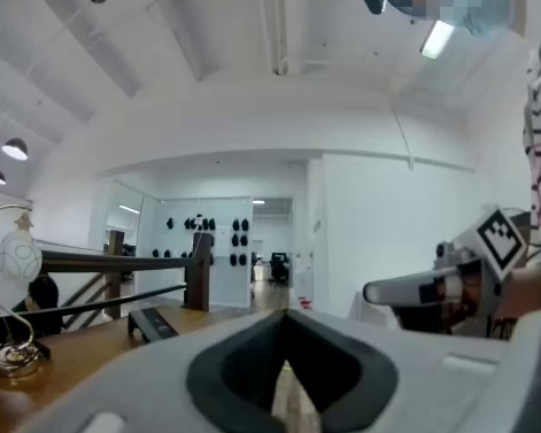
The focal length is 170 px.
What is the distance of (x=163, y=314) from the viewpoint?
0.80 meters

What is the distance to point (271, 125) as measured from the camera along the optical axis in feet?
6.48

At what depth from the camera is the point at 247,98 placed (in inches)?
83.90

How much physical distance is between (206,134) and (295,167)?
97.43 inches

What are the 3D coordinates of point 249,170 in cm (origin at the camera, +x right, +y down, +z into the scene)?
(-49.4, -110.1, 407.8)

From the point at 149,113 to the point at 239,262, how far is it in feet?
10.87

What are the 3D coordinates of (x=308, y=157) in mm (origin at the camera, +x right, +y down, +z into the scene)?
(459, -721, 2045)

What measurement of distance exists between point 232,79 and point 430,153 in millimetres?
2974

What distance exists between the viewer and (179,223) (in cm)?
399.9

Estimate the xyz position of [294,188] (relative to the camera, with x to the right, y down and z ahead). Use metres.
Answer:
(0.556, -0.643, 3.970)

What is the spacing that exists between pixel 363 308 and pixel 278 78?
3.09m

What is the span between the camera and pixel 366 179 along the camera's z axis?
1.77m

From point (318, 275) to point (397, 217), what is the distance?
1.21m

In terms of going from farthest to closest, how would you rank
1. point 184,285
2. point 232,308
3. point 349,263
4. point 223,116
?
1. point 232,308
2. point 223,116
3. point 349,263
4. point 184,285

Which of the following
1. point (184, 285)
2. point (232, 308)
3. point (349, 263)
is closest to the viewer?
point (184, 285)

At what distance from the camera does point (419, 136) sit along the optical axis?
1783 millimetres

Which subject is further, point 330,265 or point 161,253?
point 161,253

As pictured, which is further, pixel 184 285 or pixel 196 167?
pixel 196 167

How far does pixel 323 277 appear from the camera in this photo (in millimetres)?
1858

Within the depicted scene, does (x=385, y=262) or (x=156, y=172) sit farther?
(x=156, y=172)

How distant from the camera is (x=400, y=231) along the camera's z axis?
63.38 inches

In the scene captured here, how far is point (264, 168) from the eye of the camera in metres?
4.07

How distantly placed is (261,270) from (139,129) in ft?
16.14
